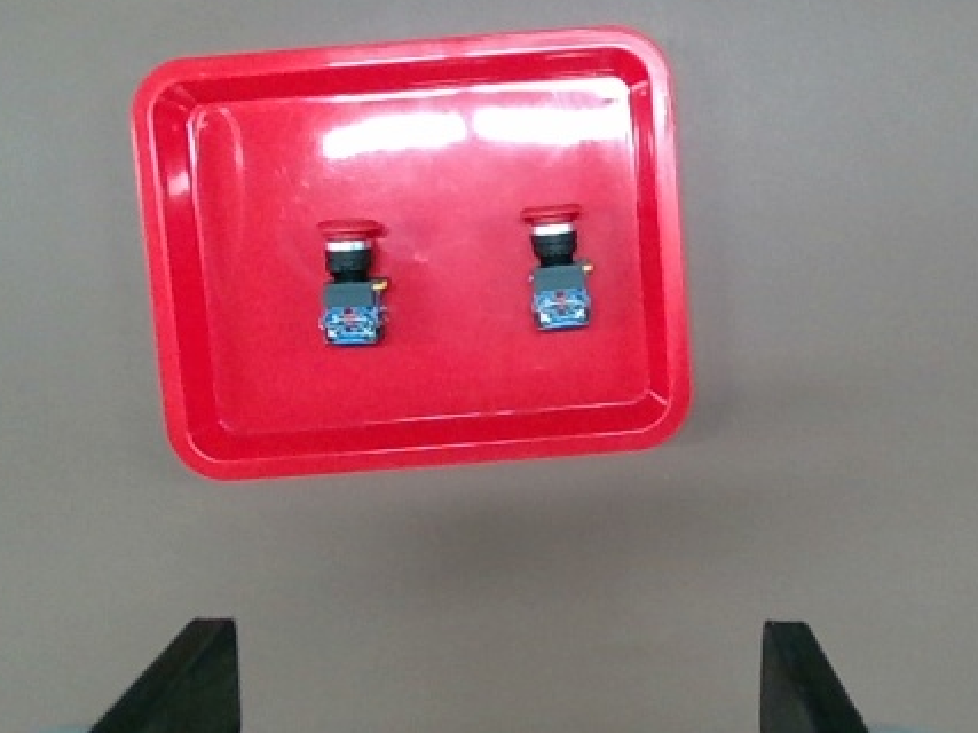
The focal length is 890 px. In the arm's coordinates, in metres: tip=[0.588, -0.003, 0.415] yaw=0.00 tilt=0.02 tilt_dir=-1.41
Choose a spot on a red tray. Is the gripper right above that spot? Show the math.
Red tray: pixel (427, 136)
Where the gripper would land: (541, 335)
Error right in the image ≈ -0.071 m
Error up in the image ≈ 0.127 m
Image right, in the arm's axes = (cos(yaw), sin(yaw)) = (cos(0.00), sin(0.00)) = (1.000, 0.000)
Image up, in the arm's axes = (-sin(yaw), cos(yaw)) = (0.000, 1.000)
Move = error right × image right + error up × image up = -0.071 × (1.000, 0.000) + 0.127 × (0.000, 1.000) = (-0.071, 0.127) m
Target = tip + move = (0.588, -0.003) + (-0.071, 0.127) = (0.517, 0.124) m
Distance to move = √((-0.071)² + 0.127²) = 0.145 m
Lined up (within 0.02 m)? 0.145 ≥ 0.02, so no
